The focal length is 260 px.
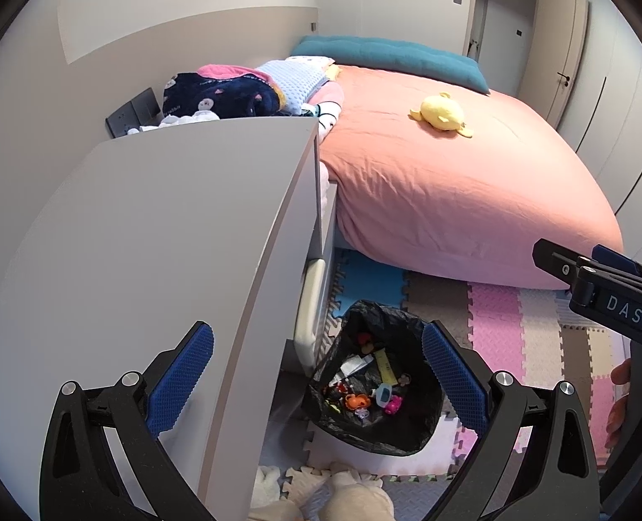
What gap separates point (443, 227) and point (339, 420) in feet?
2.075

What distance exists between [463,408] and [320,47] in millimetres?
1910

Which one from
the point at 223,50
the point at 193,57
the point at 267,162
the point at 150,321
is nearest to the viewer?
the point at 150,321

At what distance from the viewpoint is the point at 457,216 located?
2.303 ft

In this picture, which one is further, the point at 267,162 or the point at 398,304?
the point at 398,304

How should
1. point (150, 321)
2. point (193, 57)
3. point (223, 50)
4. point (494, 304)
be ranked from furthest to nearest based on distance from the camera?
point (494, 304) > point (223, 50) > point (193, 57) > point (150, 321)

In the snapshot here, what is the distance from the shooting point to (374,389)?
0.743 meters

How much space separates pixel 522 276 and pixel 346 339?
2.550 feet

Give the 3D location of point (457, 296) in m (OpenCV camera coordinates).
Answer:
(0.557, 0.147, 0.940)

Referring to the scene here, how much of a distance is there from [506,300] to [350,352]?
743 mm

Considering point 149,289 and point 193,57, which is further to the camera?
point 193,57

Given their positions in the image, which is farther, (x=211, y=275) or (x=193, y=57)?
(x=193, y=57)

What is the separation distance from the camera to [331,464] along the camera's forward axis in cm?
62.7

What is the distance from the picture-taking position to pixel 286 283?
0.264m

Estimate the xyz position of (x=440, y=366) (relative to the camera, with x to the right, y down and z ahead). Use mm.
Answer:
(47, 42, 88)

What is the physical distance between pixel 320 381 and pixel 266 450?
0.374 meters

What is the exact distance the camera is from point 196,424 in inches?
4.50

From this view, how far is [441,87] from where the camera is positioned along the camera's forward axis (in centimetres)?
119.2

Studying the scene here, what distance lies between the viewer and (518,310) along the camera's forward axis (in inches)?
34.73

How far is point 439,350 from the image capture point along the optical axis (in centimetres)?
9.0

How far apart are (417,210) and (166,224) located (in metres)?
0.681

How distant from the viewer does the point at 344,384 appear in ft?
2.461

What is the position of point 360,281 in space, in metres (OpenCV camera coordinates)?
(0.156, 0.081, 1.002)
